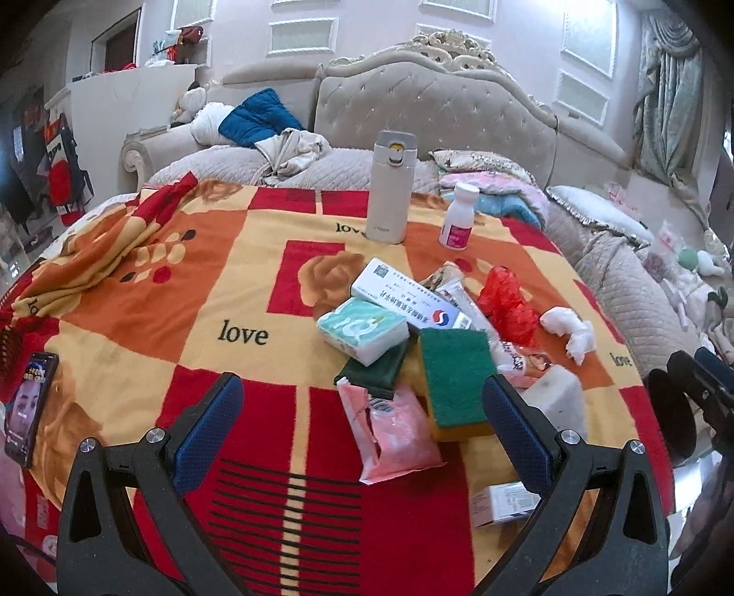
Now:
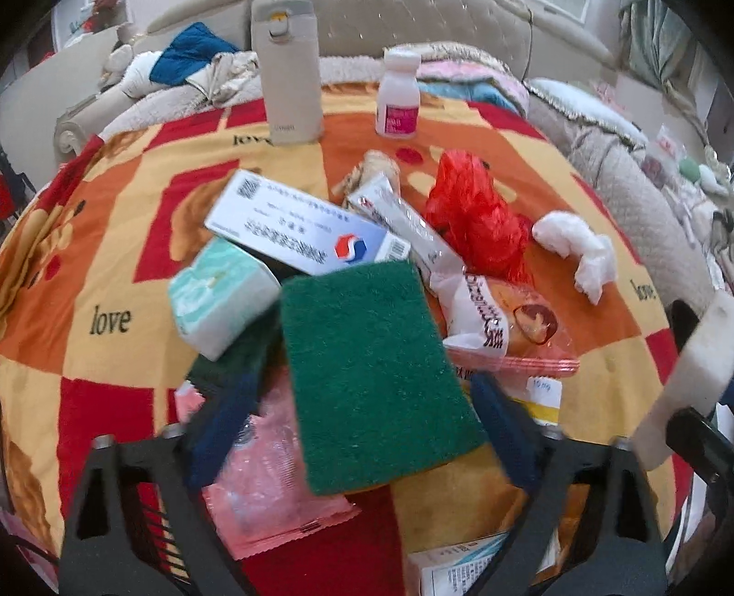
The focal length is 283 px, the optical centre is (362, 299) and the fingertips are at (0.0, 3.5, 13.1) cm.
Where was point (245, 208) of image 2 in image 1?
[380, 283]
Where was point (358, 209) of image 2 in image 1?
[442, 296]
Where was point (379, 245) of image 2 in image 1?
[455, 318]
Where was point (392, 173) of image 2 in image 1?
[461, 278]
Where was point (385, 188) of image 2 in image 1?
[459, 287]
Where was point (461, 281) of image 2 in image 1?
[498, 343]
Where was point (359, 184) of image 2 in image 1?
[441, 281]
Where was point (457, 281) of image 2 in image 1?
[496, 343]
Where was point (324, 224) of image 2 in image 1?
[426, 302]
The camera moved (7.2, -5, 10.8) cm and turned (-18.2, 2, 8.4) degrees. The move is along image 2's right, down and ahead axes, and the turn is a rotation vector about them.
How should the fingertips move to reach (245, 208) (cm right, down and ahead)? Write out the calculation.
Match in image 1: (380, 283)
Lens distortion: too large to triangulate
Depth ≈ 15.9 cm
Right of the camera ≈ -7.3 cm
Down from the camera ≈ -5.7 cm
Offset = (right, down, depth) - fingertips = (-7.3, -5.7, 15.9) - (0.0, 3.5, 13.1) = (-7.3, -9.2, 2.8) cm
Between the fingers? no
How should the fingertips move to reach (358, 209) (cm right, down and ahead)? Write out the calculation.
Match in image 1: (442, 296)
Lens distortion: small
Corrected for the turn = (442, 296) rotated by (18.2, -2, -8.4) degrees = (428, 191)
Parallax in x = 428 - 358 = 70 px
Pixels from centre = 428 - 362 = 66 px
Depth = (focal length × move right - pixels from centre × move ahead) / parallax = (283 × 7.2 - 66 × 10.8) / 70 = (2037.6 - 712.8) / 70 = 1324.8 / 70 = 18.9 cm
Right of the camera ≈ -0.3 cm
Down from the camera ≈ -6.3 cm
Offset = (right, down, depth) - fingertips = (-0.3, -6.3, 18.9) - (0.0, 3.5, 13.1) = (-0.3, -9.8, 5.8) cm
Between the fingers? no
